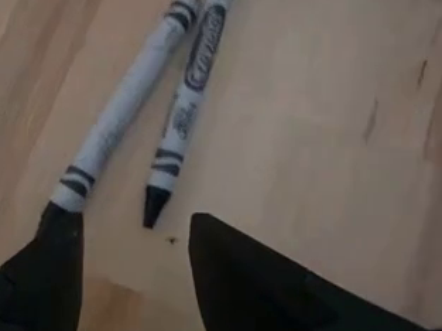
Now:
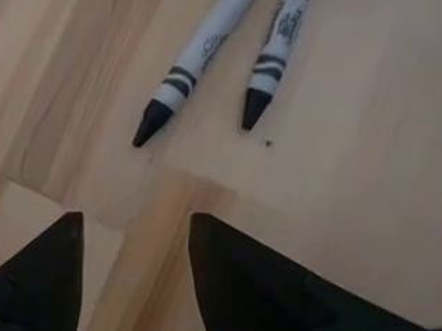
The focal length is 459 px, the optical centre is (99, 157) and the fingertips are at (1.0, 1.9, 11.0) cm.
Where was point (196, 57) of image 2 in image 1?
[93, 155]
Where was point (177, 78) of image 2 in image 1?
[73, 178]
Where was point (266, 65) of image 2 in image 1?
[164, 161]
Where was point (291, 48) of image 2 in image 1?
[188, 141]
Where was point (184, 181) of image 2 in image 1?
[87, 286]
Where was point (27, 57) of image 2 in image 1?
out of view
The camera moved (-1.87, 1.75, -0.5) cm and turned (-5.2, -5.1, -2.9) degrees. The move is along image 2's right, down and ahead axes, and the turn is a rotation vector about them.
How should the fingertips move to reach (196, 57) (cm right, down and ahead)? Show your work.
In image 1: (93, 155)
Lens distortion: small
Corrected for the turn = (93, 155) rotated by (5.2, 5.1, 2.9) degrees = (135, 114)
Shift in x = 135 - 196 = -61 px
Pixels from centre = 135 - 99 = 36 px
Depth = (focal length * move right - pixels from centre * move ahead) / shift = (459 * (-1.87) - 36 * (-0.5)) / (-61) = (-858.33 - (-18)) / (-61) = -840.33 / (-61) = 13.8 cm
Right of the camera = (x - centre x) * depth / focal length = (196 - 99) * 13.8 / 459 = 2.9 cm
Down from the camera = (y - centre y) * depth / focal length = (57 - 157) * 13.8 / 459 = -3.0 cm
From the fingertips = (right, down, depth) - fingertips = (2.9, -3.0, 13.8) - (1.0, 1.9, 11.0) = (1.9, -4.9, 2.8) cm
Is that point where the fingertips would close? no
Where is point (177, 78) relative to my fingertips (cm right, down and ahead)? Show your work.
In image 1: (73, 178)
Lens distortion: small
Corrected for the turn = (73, 178) rotated by (5.2, 5.1, 2.9) degrees = (114, 136)
Shift in x = 114 - 177 = -63 px
Pixels from centre = 114 - 99 = 15 px
Depth = (focal length * move right - pixels from centre * move ahead) / shift = (459 * (-1.87) - 15 * (-0.5)) / (-63) = (-858.33 - (-7.5)) / (-63) = -850.83 / (-63) = 13.5 cm
Right of the camera = (x - centre x) * depth / focal length = (177 - 99) * 13.5 / 459 = 2.3 cm
Down from the camera = (y - centre y) * depth / focal length = (78 - 157) * 13.5 / 459 = -2.3 cm
From the fingertips = (right, down, depth) - fingertips = (2.3, -2.3, 13.5) - (1.0, 1.9, 11.0) = (1.3, -4.2, 2.5) cm
Is that point where the fingertips would close? no
